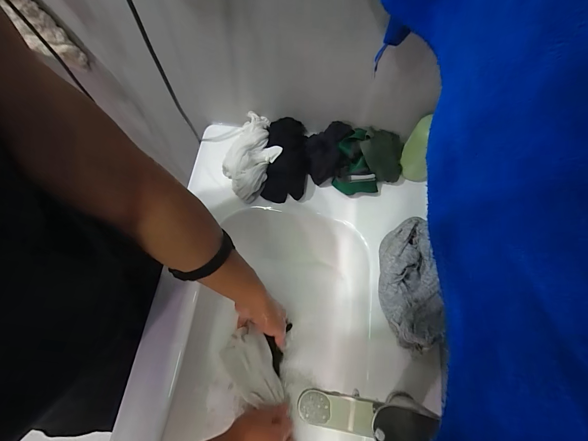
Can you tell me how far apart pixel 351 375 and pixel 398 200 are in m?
0.349

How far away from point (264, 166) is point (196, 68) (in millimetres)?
213

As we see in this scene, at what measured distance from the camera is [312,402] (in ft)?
1.235

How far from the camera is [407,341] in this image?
1.529 ft

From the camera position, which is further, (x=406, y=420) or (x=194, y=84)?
(x=194, y=84)

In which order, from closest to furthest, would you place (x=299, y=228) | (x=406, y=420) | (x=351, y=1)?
(x=406, y=420)
(x=351, y=1)
(x=299, y=228)

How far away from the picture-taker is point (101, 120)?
288 millimetres

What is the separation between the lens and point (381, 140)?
22.81 inches

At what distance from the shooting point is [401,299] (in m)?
0.474

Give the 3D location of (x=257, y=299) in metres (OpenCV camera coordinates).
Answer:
(-0.058, 0.128, 0.472)

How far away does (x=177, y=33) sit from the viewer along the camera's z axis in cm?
47.3

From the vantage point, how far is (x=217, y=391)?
55.6 centimetres

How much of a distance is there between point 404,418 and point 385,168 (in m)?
0.416

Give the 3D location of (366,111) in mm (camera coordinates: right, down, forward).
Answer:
(142, -215, 580)

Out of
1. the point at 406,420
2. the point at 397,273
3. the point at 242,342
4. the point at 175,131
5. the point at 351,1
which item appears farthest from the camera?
the point at 175,131

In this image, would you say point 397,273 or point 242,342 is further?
point 242,342

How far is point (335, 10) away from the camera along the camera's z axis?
0.413 meters

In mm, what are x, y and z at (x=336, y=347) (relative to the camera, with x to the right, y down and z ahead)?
(81, 241, 556)

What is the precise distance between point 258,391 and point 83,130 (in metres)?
0.495

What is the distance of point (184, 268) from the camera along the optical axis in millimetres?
402

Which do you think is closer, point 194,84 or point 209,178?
point 194,84

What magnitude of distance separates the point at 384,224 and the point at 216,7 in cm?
46.5

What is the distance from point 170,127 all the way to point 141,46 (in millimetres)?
213
